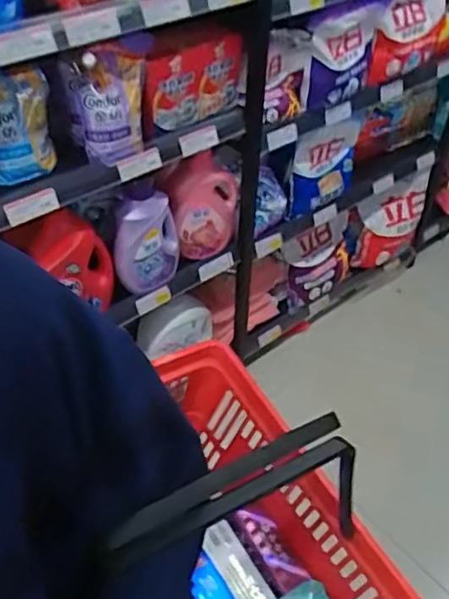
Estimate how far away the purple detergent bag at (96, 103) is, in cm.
110.3
